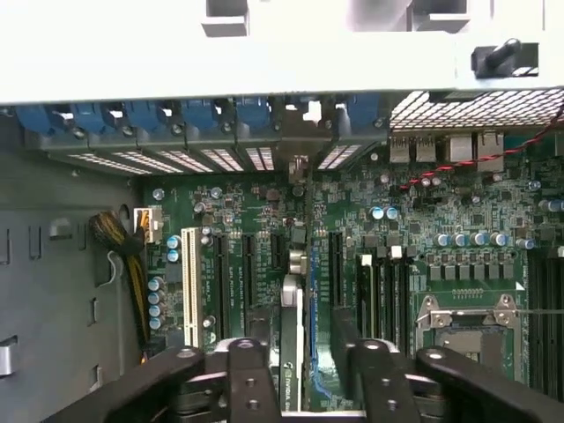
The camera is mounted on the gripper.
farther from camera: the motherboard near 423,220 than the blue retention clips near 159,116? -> Yes.
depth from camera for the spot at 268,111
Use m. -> Roughly 0.13 meters.
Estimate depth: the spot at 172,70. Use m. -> Roughly 0.10 meters.
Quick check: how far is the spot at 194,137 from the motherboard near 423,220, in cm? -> Roughly 18 centimeters.
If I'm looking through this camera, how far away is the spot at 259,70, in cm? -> Roughly 10 centimeters.
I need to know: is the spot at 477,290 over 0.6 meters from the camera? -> No.
